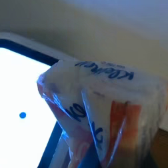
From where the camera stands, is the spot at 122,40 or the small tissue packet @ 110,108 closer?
The small tissue packet @ 110,108.
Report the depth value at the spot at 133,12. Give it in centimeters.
15.9 cm.
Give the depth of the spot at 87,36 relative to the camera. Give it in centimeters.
19.5 cm.
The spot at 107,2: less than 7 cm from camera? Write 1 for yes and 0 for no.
0
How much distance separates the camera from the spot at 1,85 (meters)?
0.154 m.
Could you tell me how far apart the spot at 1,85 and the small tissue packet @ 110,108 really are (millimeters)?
103 mm.
